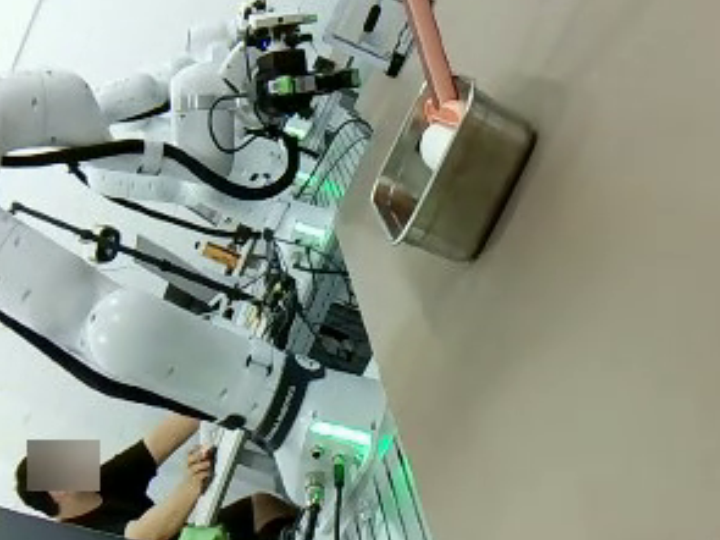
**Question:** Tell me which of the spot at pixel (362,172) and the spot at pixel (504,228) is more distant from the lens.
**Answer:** The spot at pixel (362,172).

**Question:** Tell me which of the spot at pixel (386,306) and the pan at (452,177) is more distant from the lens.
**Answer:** The spot at pixel (386,306).

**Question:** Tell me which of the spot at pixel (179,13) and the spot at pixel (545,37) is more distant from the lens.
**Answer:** The spot at pixel (179,13).

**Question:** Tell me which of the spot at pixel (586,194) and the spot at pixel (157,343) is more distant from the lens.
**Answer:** The spot at pixel (157,343).

